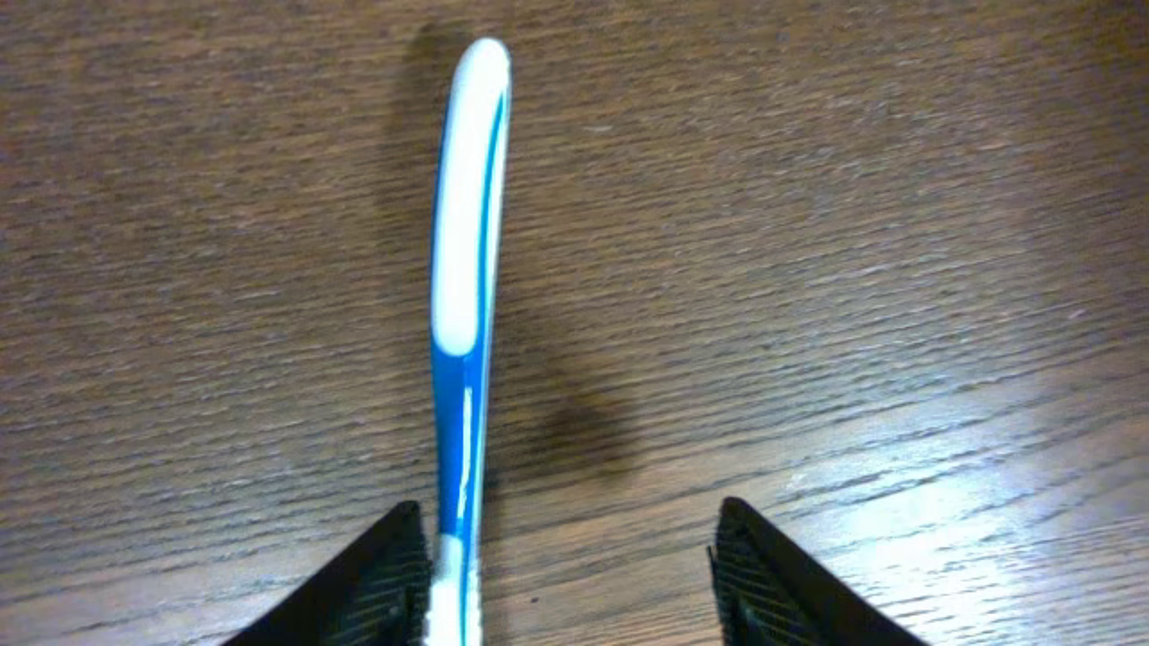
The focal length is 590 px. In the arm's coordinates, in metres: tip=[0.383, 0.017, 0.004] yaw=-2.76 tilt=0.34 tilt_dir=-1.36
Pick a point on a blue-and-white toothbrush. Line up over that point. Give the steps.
Blue-and-white toothbrush: pixel (473, 158)
Spot straight below the gripper: (566, 492)
Gap right in the image ≈ -0.016 m
Gap up in the image ≈ 0.059 m
Image right, in the arm's axes = (cos(yaw), sin(yaw)) = (cos(-2.76), sin(-2.76)) = (-0.928, -0.372)
Image up, in the arm's axes = (-sin(yaw), cos(yaw)) = (0.372, -0.928)
Move = gap right * image right + gap up * image up = -0.016 * (-0.928, -0.372) + 0.059 * (0.372, -0.928) = (0.037, -0.049) m
Target = tip + move = (0.383, 0.017) + (0.037, -0.049) = (0.420, -0.032) m
Distance to move = sqrt(0.037^2 + (-0.049)^2) = 0.061 m
Lined up before the move (within 0.02 m)? 0.061 >= 0.02, so no
